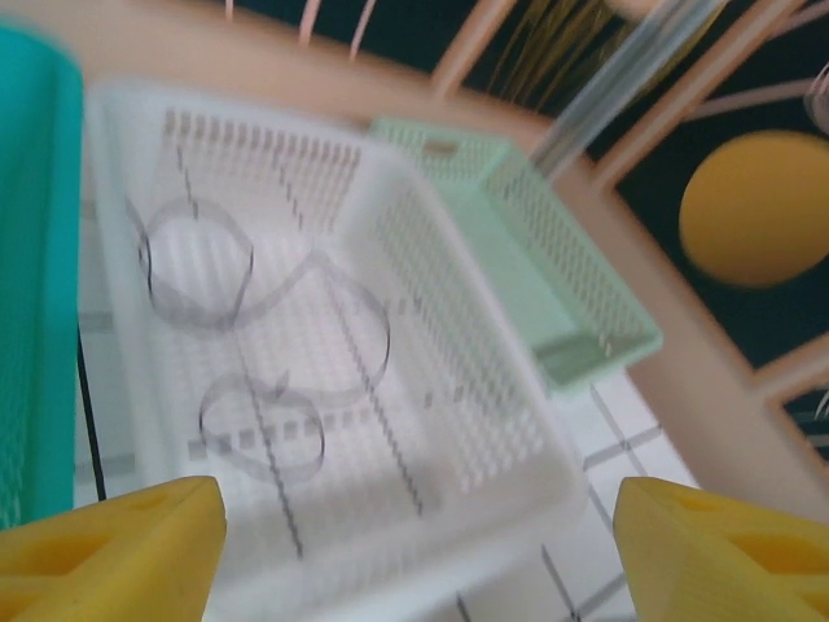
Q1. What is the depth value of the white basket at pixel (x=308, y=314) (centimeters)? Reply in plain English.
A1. The depth at the white basket is 42.9 centimeters.

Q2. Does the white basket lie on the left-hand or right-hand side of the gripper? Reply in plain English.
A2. With respect to the fingers, the white basket is located on the left.

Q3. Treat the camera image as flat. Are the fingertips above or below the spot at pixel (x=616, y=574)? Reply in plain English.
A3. The fingertips appear above the spot at pixel (x=616, y=574) in the camera image.

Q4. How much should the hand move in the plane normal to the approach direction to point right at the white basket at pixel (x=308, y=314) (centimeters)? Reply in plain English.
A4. The sideways and vertical offset from the gripper's axis to the white basket at pixel (x=308, y=314) is 9.0 centimeters left and 11.9 centimeters down.

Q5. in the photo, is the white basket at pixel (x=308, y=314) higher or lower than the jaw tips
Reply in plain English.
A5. In the photo, the white basket at pixel (x=308, y=314) appears higher than the jaw tips.

